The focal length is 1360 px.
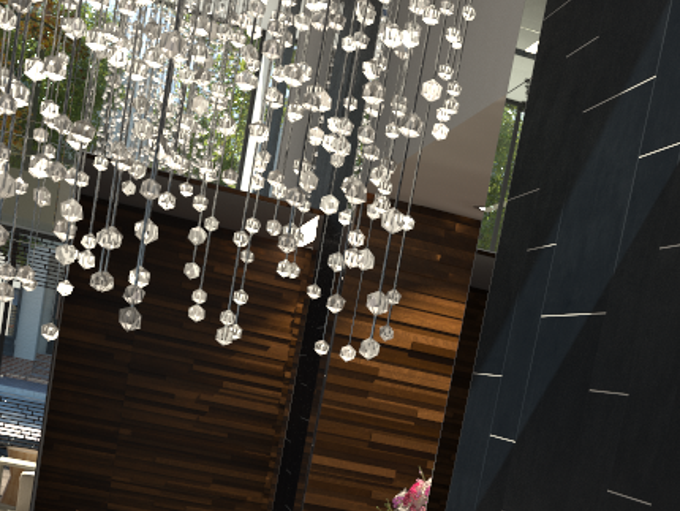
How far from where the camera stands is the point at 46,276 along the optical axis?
9146 millimetres

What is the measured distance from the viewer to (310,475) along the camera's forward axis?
7941 millimetres

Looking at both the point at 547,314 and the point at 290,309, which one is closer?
the point at 547,314

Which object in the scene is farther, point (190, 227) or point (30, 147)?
point (190, 227)

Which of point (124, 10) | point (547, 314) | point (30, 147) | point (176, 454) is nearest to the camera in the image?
point (124, 10)

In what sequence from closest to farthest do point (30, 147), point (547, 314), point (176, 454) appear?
point (547, 314) → point (30, 147) → point (176, 454)

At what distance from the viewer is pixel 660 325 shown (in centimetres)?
298

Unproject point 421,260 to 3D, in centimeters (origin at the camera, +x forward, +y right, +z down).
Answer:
(810, 47, 3)

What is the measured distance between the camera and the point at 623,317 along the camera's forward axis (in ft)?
10.6

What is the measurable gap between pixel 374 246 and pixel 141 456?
4752 millimetres

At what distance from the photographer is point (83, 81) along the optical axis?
9258 millimetres

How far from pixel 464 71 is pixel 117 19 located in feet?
13.3

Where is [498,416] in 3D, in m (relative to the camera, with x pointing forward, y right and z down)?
(4.10, 0.47, 0.46)

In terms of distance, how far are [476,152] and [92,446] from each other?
678cm

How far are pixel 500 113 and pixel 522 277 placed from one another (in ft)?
3.90

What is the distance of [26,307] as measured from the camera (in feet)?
29.9

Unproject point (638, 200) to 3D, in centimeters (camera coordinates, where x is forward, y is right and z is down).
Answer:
(332, 70, -13)

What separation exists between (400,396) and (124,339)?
4.60 meters

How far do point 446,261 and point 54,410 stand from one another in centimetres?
506

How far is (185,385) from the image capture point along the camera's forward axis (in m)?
12.1

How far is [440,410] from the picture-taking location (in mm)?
8065

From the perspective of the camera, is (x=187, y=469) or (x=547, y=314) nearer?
(x=547, y=314)

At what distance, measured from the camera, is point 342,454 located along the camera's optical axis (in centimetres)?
798
